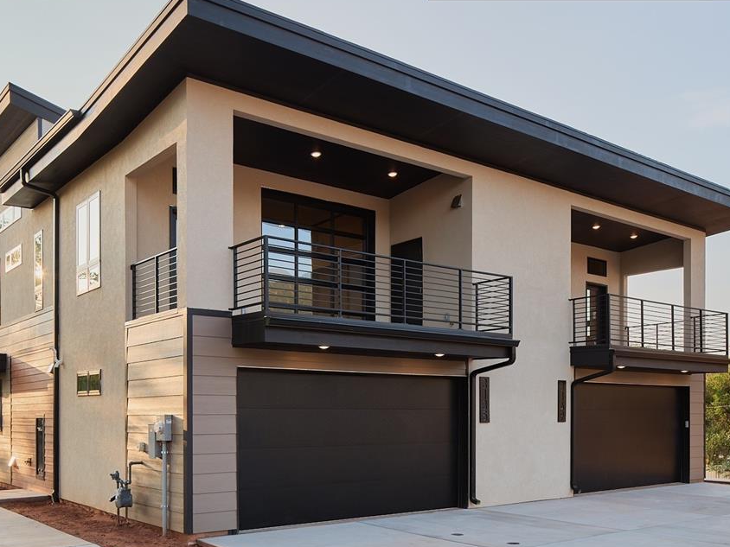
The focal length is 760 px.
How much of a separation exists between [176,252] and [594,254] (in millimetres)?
12256

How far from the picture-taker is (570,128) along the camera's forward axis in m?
13.4

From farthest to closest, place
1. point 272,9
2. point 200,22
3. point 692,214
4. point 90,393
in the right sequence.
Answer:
point 692,214 → point 90,393 → point 272,9 → point 200,22

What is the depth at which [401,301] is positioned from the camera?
45.8 ft

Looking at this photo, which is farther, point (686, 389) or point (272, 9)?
point (686, 389)

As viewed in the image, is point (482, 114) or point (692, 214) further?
point (692, 214)

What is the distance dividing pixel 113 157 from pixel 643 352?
1065cm

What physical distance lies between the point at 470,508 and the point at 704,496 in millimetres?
5387

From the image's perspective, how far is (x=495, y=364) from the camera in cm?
1306

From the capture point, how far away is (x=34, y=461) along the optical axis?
51.5 feet

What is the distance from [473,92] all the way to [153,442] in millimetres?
6983

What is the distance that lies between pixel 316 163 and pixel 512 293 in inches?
158

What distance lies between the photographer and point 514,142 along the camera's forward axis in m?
12.9

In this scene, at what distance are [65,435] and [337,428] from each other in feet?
19.4

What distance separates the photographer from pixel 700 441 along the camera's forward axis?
1794 cm

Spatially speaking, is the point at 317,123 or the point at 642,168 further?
the point at 642,168

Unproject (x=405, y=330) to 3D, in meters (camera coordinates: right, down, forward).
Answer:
(0.58, 0.82, 10.90)

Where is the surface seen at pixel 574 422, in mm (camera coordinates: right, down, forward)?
(4115, 2918, 15001)

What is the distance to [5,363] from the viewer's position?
17704 mm

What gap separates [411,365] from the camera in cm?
1230

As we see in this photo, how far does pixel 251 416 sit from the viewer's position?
10.4 m

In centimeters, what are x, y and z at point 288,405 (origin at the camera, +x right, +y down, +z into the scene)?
(-109, 189, 1084)

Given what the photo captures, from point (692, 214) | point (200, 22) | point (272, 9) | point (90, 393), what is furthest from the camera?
point (692, 214)
